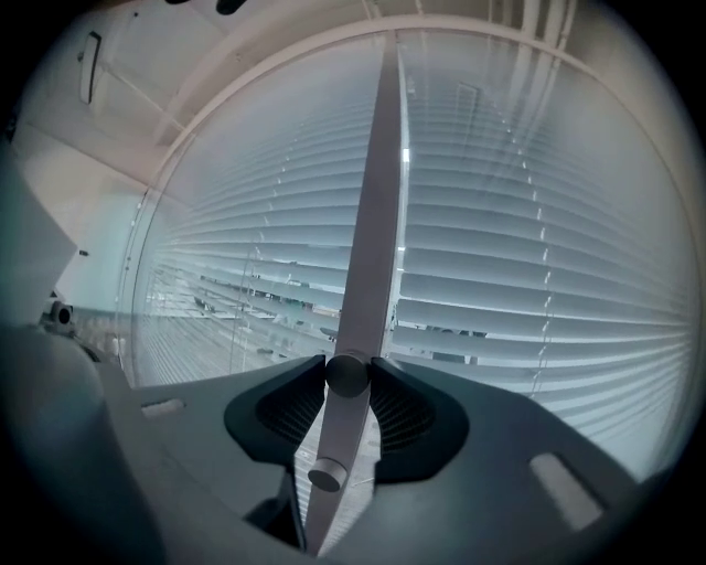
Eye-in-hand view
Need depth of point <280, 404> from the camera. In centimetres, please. It's roughly 6.1 centimetres from the lens.
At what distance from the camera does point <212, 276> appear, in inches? Point <212, 276> sits about 9.5 inches away.
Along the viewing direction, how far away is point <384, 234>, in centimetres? 11.5 centimetres or so.
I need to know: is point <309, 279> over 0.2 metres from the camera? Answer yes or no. no
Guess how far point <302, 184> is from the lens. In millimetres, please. Estimated at 199 millimetres.
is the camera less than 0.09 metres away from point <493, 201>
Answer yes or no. no
